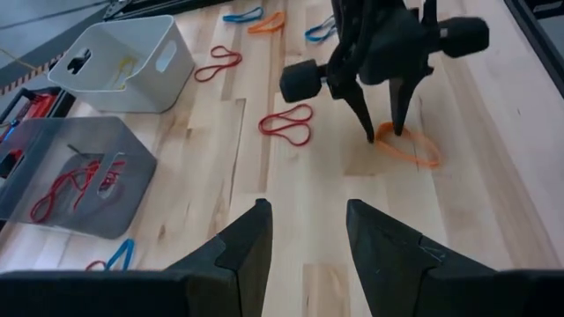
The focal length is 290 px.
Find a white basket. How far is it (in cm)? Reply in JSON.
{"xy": [128, 66], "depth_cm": 54.1}
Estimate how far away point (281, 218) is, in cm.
30.9
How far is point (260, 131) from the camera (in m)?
0.380
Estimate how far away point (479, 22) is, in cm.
23.7
